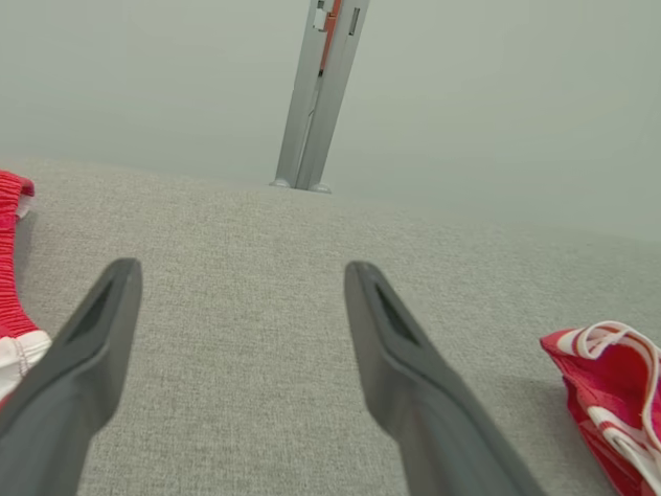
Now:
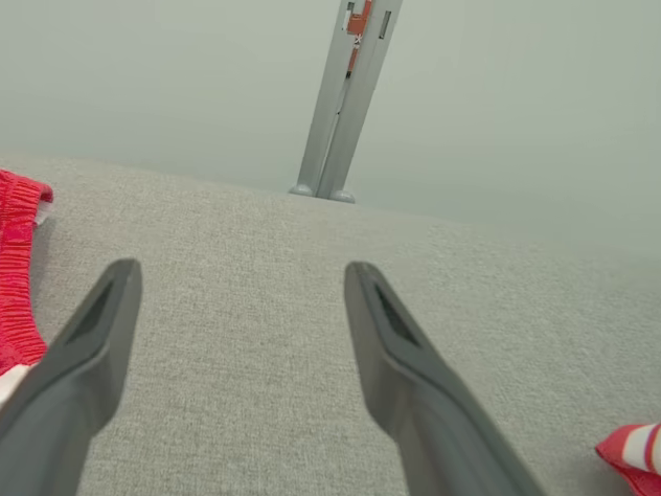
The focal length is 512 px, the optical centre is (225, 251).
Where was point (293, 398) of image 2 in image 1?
[263, 366]
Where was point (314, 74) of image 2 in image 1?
[287, 71]
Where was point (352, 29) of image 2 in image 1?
[325, 28]
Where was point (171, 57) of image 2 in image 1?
[147, 57]
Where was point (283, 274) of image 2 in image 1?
[256, 257]
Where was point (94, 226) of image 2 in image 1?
[75, 218]
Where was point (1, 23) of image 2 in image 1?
out of view
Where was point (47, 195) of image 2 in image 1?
[28, 188]
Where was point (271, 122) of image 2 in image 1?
[248, 119]
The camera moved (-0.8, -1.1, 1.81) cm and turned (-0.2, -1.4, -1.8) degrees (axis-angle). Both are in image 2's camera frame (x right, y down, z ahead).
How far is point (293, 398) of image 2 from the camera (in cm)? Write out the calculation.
Same point in image 1: (263, 366)
Lens distortion: small
Corrected for the turn = (263, 366) rotated by (0.2, 1.4, 1.8) degrees = (272, 366)
Parallax in y = 366 - 398 = -32 px
Pixels from centre = 366 - 251 = 115 px
Depth = (focal length * move down - pixels from centre * move ahead) / parallax = (512 * (-1.1) - 115 * 1.81) / (-32) = (-563.2 - 208.15) / (-32) = -771.35 / (-32) = 24.1 cm
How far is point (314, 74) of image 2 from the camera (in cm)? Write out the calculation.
Same point in image 1: (287, 71)
Lens distortion: small
Corrected for the turn = (287, 71) rotated by (0.2, 1.4, 1.8) degrees = (306, 71)
Parallax in x = 306 - 314 = -8 px, too small to triangulate
Estimated depth ~ 69.4 cm
